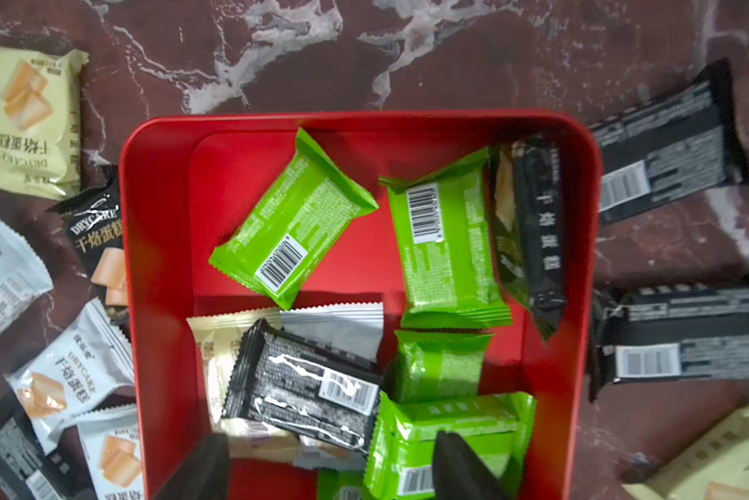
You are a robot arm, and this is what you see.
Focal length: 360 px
The maximum extent of the black cookie packet is roughly 7.7 centimeters.
distance from the black cookie packet at pixel (303,384) to the red tray at pixel (133,260) is roughly 9.7 centimeters
The width of the black cookie packet is 4.4 centimeters.
The range from the camera to the black cookie packet is 18.5 centimeters.
